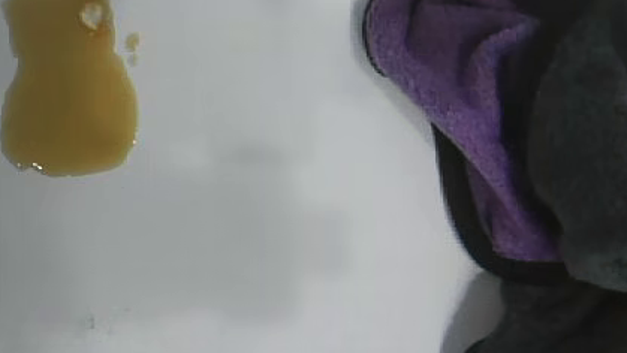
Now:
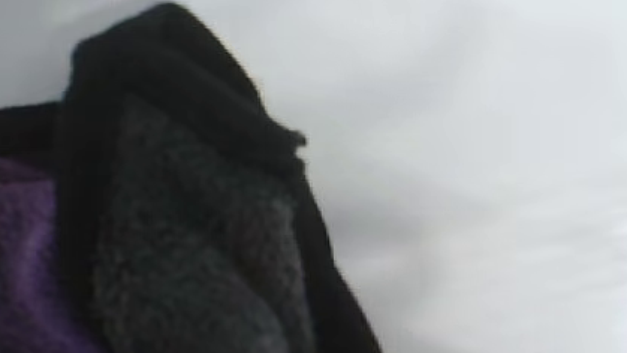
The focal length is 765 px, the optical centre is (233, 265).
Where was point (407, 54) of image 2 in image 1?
out of view
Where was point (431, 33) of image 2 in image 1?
out of view
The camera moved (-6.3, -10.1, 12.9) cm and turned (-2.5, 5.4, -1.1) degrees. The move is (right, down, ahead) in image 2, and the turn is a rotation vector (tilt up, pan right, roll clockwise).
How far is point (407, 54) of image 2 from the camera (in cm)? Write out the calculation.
Same point in image 1: out of view, so can't triangulate
Depth by eye: about 13.1 cm
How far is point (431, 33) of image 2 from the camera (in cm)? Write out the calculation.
Same point in image 1: out of view, so can't triangulate
Depth by eye: about 13.0 cm
